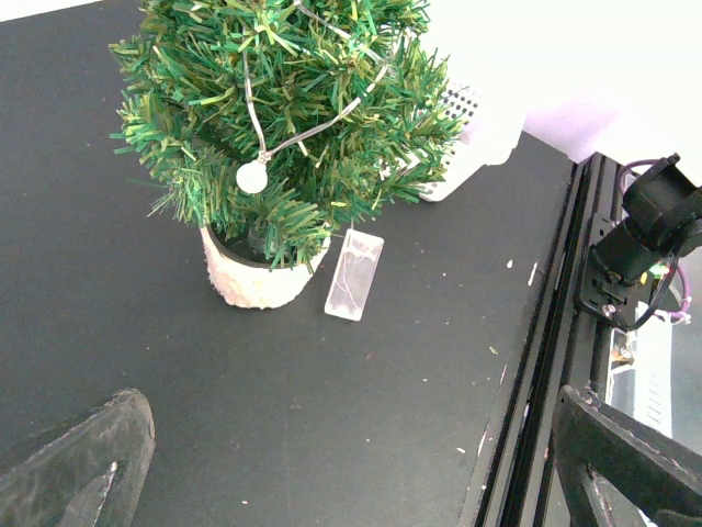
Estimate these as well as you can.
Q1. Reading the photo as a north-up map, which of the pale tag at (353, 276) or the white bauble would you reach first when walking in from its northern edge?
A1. the white bauble

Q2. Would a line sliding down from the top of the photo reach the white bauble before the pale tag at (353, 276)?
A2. yes

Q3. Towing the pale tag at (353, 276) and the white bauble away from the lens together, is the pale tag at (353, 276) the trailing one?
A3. no

